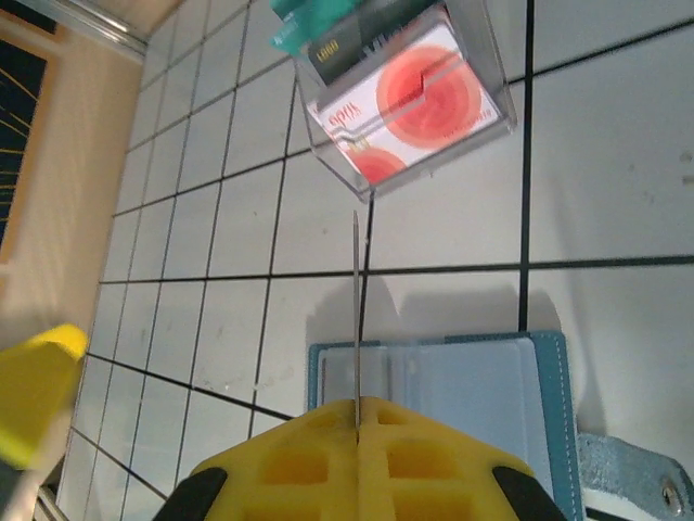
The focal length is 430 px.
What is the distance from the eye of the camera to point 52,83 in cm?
65.7

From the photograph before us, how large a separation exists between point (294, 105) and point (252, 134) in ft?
0.197

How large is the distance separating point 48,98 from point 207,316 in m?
0.519

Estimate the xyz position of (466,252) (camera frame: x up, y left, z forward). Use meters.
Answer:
(0.007, -0.063, 0.226)

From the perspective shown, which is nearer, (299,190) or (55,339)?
(55,339)

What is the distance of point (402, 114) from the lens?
23.3cm

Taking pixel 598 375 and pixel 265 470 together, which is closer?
pixel 265 470

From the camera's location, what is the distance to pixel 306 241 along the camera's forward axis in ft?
1.041

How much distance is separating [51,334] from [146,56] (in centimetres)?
60.4

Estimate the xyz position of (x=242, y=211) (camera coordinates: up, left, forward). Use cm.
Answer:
(4.9, 9.4, 38.7)

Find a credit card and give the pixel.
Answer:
(356, 293)

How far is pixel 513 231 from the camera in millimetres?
211

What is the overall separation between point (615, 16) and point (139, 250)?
523 mm

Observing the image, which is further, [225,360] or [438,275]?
[225,360]

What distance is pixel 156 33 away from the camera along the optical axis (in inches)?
25.94

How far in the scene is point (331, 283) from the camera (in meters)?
0.291

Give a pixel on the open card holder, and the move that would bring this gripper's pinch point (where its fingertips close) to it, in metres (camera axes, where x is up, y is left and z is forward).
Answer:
(466, 391), offset (-0.026, -0.055, 0.110)

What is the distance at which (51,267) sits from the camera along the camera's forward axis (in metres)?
0.645

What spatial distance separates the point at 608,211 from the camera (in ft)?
0.600
